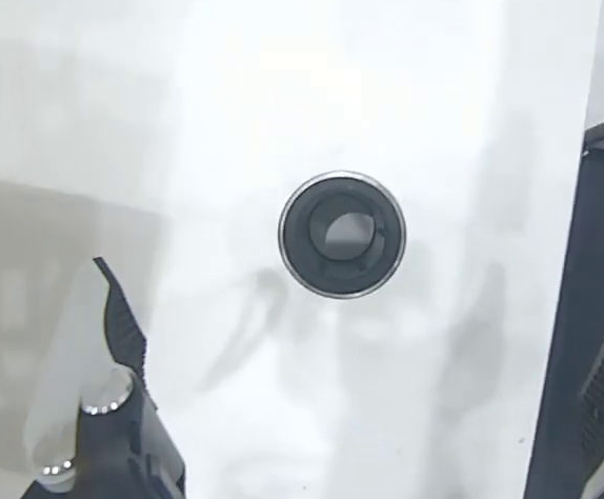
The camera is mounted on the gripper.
> How far is the spot at (242, 237) from where the picture was taken? Answer in cm. A rough figure will do. Just the number.
27
> How far does the spot at (448, 219) lie from the point of view of this shot? Answer in cm. A rough figure will do. Just the number.
26
> the camera and the spot at (576, 134) more than 10 centimeters apart? Return a boolean.
True
> Please tell me the depth of the spot at (240, 475) as seen from the camera. Answer in cm. A rough figure will do. Just the number.
28
> Please compute the straight-line distance between the spot at (576, 134) and the spot at (240, 475). Answer in cm. A rough figure will do. Just the number.
26
> From this vantage point, how far off is the spot at (305, 200)? Answer in cm. A rough figure will do. Just the number.
20
> Distance from camera to the spot at (384, 364): does it exceed 70 centimeters? Return a boolean.
False
